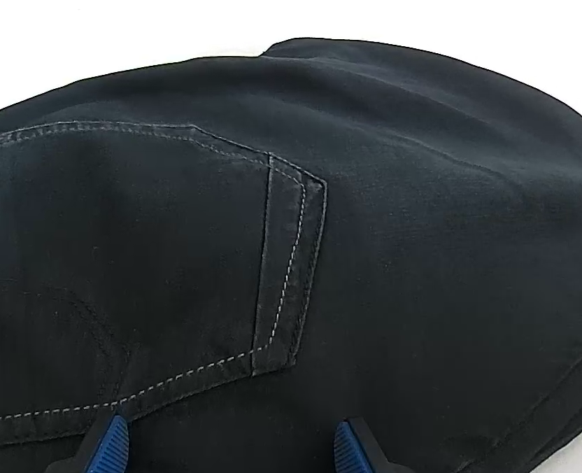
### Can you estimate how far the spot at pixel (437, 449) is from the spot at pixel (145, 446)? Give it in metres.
Looks like 0.101 m.

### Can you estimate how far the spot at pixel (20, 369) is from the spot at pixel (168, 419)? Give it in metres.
Looks like 0.057 m.

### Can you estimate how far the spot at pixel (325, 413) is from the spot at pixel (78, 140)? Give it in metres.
Looks like 0.154 m.

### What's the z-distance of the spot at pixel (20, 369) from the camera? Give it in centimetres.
Around 12.5 cm.

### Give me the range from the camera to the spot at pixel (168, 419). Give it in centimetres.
It's roughly 12.5 cm from the lens.

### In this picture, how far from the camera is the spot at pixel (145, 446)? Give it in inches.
Around 4.7 in.

